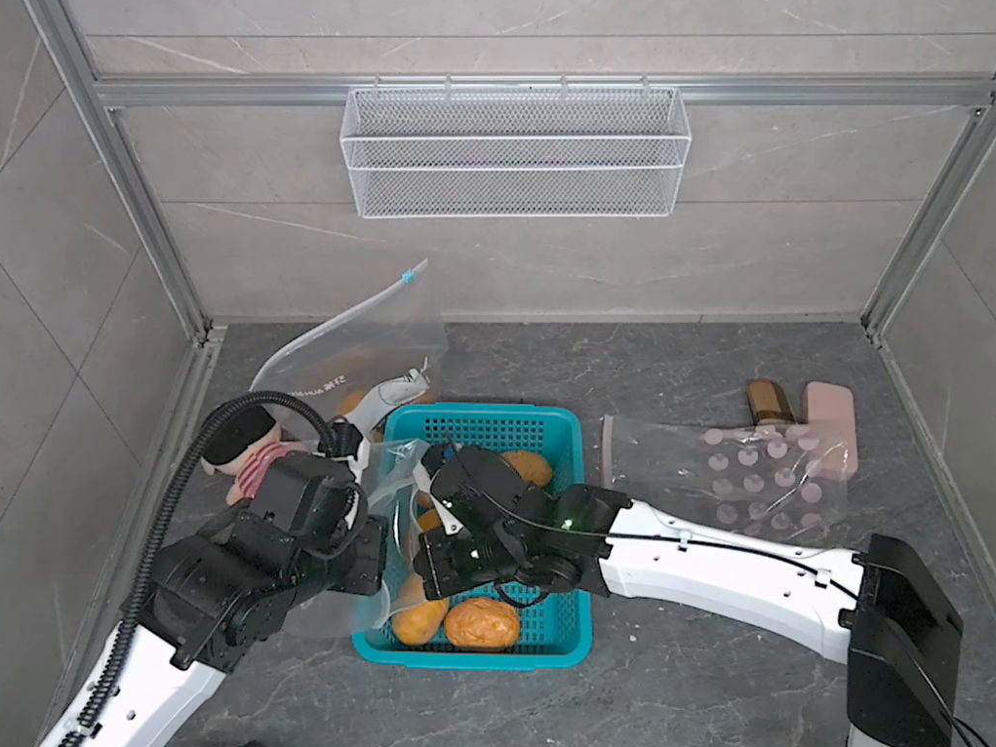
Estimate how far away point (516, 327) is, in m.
1.220
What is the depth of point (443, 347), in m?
0.986
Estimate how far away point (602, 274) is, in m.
1.195
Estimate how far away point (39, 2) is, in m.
0.827
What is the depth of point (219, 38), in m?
0.894
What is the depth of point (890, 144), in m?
1.012
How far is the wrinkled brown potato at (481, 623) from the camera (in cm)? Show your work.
Edges: (442, 623), (520, 623)
Physical size ≈ 9.3 cm
Size in the image = 520 - 442 = 78 px
Focal length ≈ 710 px
Distance = focal length · physical size / size in the image = 710 · 9.3 / 78 = 84.7 cm
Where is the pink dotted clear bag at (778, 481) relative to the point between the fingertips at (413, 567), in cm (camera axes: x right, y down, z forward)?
46.7, -7.0, 17.2
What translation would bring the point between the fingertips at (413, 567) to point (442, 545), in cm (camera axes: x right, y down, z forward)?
4.0, -4.3, -8.5
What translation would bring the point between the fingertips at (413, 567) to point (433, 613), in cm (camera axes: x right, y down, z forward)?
1.5, 7.6, 7.7
